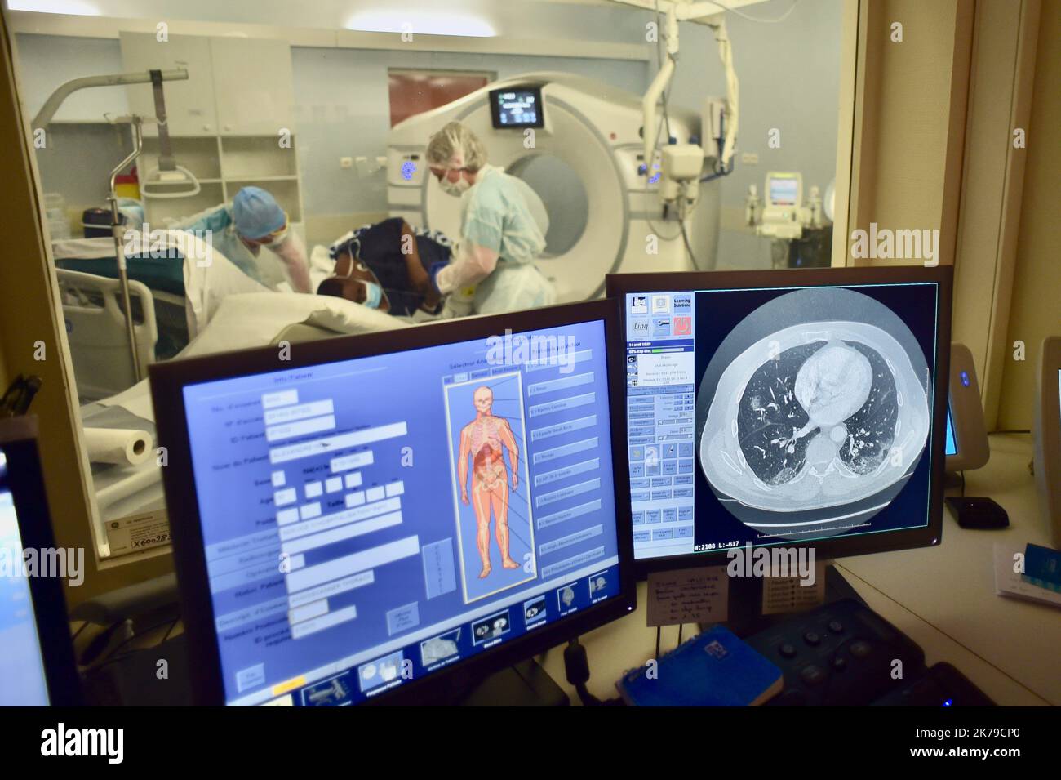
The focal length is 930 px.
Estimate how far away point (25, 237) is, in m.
1.101
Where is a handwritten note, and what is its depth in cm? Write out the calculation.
Pixel: (688, 596)
Opposite edges: (648, 603), (728, 590)
Span in the image = √((728 − 648)² + (603 − 590)²) = 81 px
Real span ≈ 9.2 cm
Depth = focal length × real span ÷ span in the image = 930 × 9.2 ÷ 81 = 105.6 cm
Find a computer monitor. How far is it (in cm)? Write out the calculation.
Pixel: (397, 504)
Opposite edges: (176, 568), (618, 440)
Span in the image = √((618 − 176)² + (568 − 440)²) = 460 px
Real span ≈ 41.5 cm
Depth = focal length × real span ÷ span in the image = 930 × 41.5 ÷ 460 = 83.9 cm
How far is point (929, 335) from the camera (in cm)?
108.3
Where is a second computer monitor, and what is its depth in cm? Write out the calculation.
Pixel: (783, 411)
Opposite edges: (627, 433), (945, 385)
Span in the image = √((945 − 627)² + (433 − 385)²) = 322 px
Real span ≈ 36.4 cm
Depth = focal length × real span ÷ span in the image = 930 × 36.4 ÷ 322 = 105.1 cm
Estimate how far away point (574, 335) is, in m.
0.936
